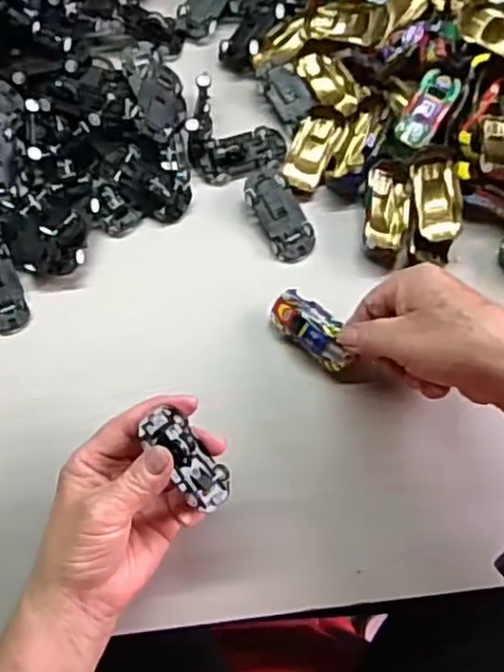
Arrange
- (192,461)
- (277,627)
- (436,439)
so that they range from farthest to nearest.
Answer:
1. (277,627)
2. (436,439)
3. (192,461)

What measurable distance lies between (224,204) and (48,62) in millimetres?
160

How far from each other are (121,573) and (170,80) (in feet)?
1.152

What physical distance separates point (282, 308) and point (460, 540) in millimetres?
185

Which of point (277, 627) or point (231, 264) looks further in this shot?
point (277, 627)

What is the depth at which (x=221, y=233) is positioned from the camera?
50.8cm

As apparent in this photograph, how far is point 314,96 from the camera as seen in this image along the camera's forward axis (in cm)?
54.6

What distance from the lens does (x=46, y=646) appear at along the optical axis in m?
0.352

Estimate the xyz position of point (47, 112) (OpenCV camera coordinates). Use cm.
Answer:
(-14.5, -15.6, 50.4)

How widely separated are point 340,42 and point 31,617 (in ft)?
1.484

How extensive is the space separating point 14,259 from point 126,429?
162 mm

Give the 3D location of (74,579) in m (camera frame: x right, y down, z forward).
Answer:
(-0.095, 0.131, 0.356)

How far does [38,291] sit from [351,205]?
0.750ft

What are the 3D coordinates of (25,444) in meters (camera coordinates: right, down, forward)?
(-0.150, 0.071, 0.445)

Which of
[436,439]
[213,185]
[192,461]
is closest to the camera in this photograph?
[192,461]

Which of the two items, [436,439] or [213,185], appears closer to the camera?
[436,439]

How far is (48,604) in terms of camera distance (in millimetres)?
355

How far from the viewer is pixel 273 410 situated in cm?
46.7

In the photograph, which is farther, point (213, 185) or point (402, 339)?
point (213, 185)

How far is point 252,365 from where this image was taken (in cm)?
47.7

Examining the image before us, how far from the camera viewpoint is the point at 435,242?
1.648ft

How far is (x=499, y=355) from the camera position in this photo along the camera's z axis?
371 millimetres

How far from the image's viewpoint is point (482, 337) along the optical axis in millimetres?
374
